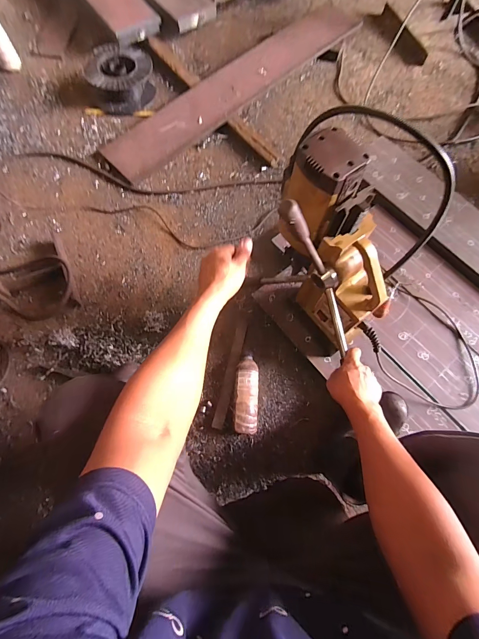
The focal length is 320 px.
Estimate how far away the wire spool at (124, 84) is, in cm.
128.7
